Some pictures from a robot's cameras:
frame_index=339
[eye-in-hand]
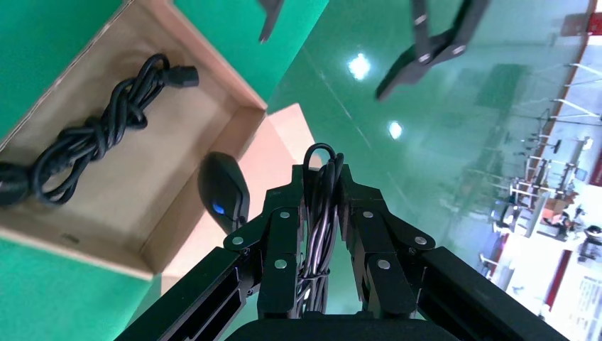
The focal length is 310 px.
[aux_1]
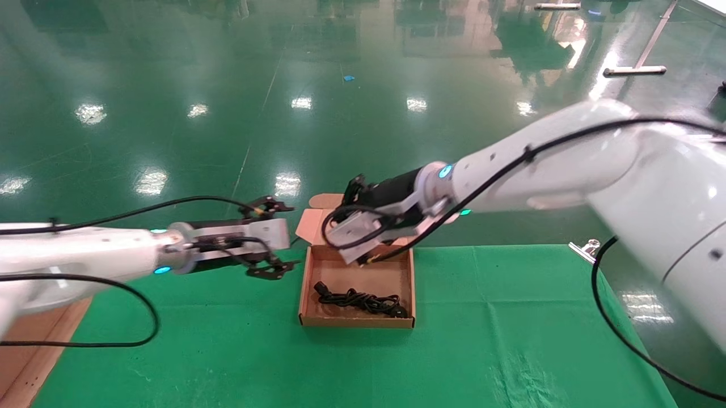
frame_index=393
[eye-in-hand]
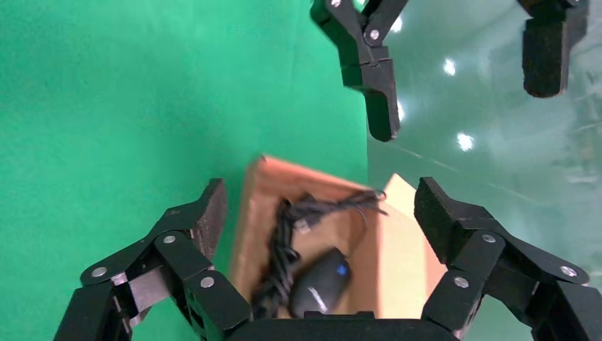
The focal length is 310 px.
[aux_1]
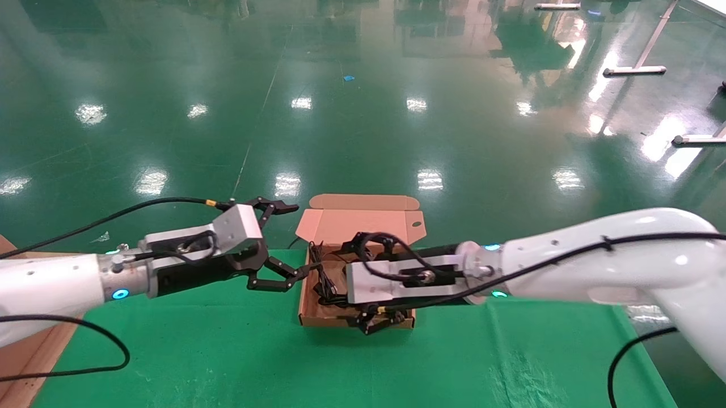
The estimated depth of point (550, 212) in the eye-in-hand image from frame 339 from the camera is 4583 mm.
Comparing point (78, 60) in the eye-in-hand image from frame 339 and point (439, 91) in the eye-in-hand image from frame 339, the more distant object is point (439, 91) in the eye-in-hand image from frame 339.
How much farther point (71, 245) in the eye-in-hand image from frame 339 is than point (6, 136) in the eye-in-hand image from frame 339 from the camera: 40 mm.
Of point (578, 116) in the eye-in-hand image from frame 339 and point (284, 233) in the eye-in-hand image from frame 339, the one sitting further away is point (578, 116) in the eye-in-hand image from frame 339.
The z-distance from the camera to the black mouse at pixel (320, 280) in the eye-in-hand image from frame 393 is 382 mm.
